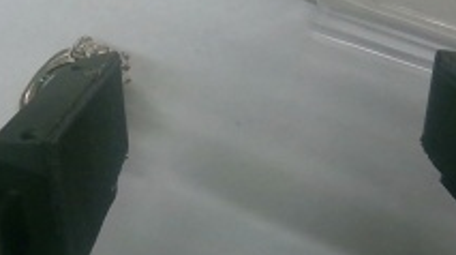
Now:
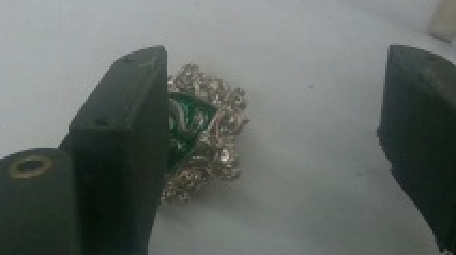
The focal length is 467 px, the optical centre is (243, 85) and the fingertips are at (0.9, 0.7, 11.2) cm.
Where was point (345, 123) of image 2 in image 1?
[227, 80]
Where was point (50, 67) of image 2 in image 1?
out of view
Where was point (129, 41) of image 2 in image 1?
[32, 21]
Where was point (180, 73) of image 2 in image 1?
[76, 46]
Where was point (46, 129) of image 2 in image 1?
out of view
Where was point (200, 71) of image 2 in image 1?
[92, 42]
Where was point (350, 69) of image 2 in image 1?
[233, 33]
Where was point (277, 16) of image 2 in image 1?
out of view
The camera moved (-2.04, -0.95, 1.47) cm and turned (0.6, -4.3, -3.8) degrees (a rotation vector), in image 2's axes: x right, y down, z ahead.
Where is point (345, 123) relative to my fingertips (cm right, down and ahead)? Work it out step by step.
In image 1: (227, 80)
Lens distortion: small
With the camera's turn undone = (227, 80) rotated by (-0.6, 4.3, 3.8) degrees = (262, 85)
Parallax in x = 262 - 345 = -83 px
Pixels from centre = 262 - 243 = 19 px
Depth = (focal length * move right - pixels from centre * move ahead) / parallax = (467 * (-2.04) - 19 * 1.47) / (-83) = (-952.68 - 27.93) / (-83) = -980.61 / (-83) = 11.8 cm
Right of the camera = (x - centre x) * depth / focal length = (345 - 243) * 11.8 / 467 = 2.6 cm
Down from the camera = (y - centre y) * depth / focal length = (123 - 85) * 11.8 / 467 = 1.0 cm
Offset = (right, down, depth) - fingertips = (2.6, 1.0, 11.8) - (0.9, 0.7, 11.2) = (1.7, 0.3, 0.6) cm
Would the fingertips close on that exact spot? yes
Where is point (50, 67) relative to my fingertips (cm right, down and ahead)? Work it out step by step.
In image 1: out of view, so can't triangulate
Depth by eye ~ 13.3 cm
Right of the camera = (x - centre x) * depth / focal length = (50 - 243) * 13.3 / 467 = -5.5 cm
Down from the camera = (y - centre y) * depth / focal length = (67 - 85) * 13.3 / 467 = -0.5 cm
Offset = (right, down, depth) - fingertips = (-5.5, -0.5, 13.3) - (0.9, 0.7, 11.2) = (-6.4, -1.2, 2.1) cm
Would the fingertips close on that exact spot? no
